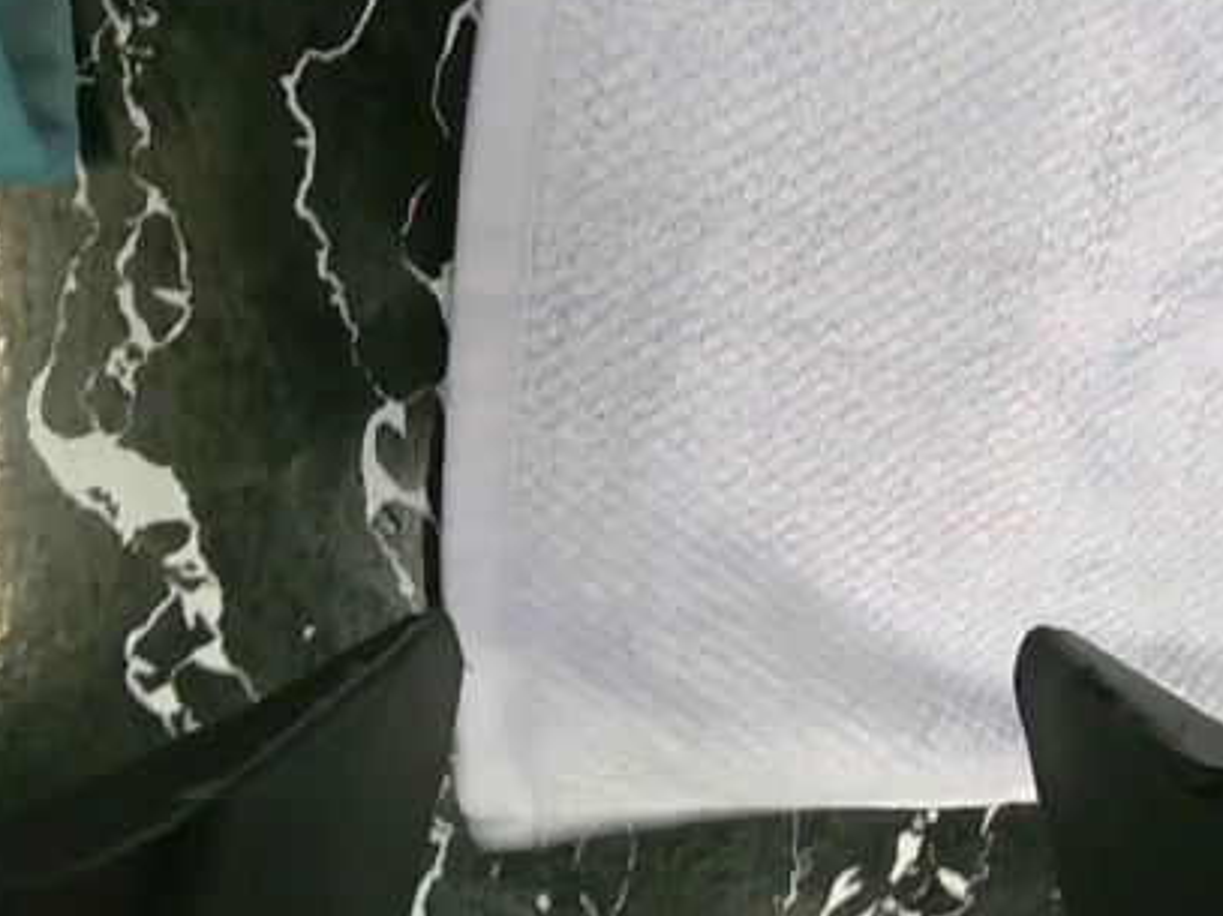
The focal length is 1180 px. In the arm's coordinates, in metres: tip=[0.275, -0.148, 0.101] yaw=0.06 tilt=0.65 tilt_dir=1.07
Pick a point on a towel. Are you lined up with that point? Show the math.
Towel: at (1119, 202)
Going straight down, the gripper lands at: (564, 452)
Offset right in the picture ~ 0.127 m
Offset up in the picture ~ 0.045 m
Picture right, in the arm's axes = (cos(yaw), sin(yaw)) = (cos(0.06), sin(0.06)) = (0.998, 0.060)
Picture up, in the arm's axes = (-sin(yaw), cos(yaw)) = (-0.060, 0.998)
Move = offset right * picture right + offset up * picture up = 0.127 * (0.998, 0.060) + 0.045 * (-0.060, 0.998) = (0.124, 0.053) m
Goal = tip + move = (0.275, -0.148) + (0.124, 0.053) = (0.399, -0.095) m
Distance to move = sqrt(0.124**2 + 0.053**2) = 0.135 m
Lined up (within 0.02 m)? 0.135 >= 0.02, so no
